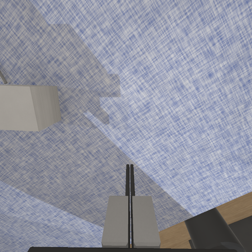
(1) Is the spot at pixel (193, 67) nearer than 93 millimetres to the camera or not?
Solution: No
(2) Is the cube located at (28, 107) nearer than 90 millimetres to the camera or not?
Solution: No
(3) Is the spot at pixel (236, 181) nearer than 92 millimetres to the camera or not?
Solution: No
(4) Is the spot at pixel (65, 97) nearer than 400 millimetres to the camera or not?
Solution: Yes
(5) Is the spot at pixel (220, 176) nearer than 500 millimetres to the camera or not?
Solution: Yes
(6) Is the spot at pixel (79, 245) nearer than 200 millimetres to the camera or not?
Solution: No
